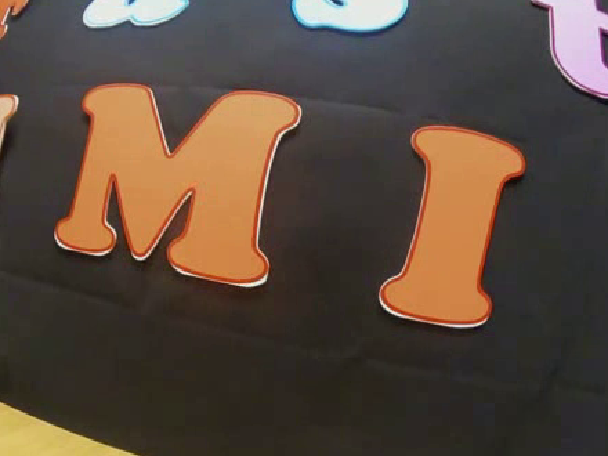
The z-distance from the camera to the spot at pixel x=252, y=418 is 626 mm.
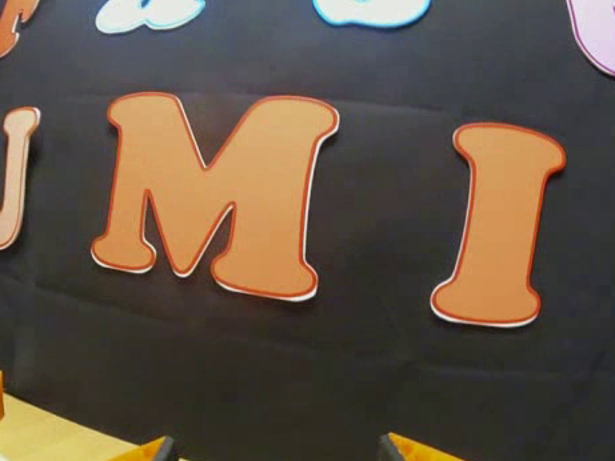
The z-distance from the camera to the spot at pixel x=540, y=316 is 540 mm.
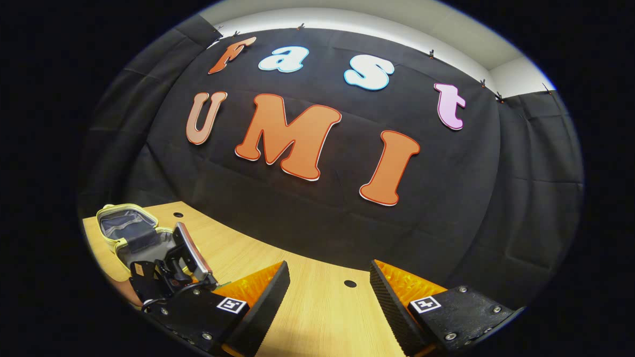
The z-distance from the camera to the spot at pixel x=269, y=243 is 719 mm.
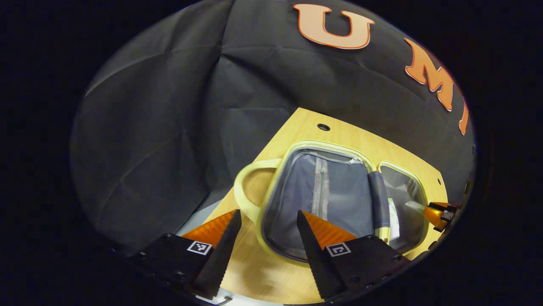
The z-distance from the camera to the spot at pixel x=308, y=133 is 483 mm.
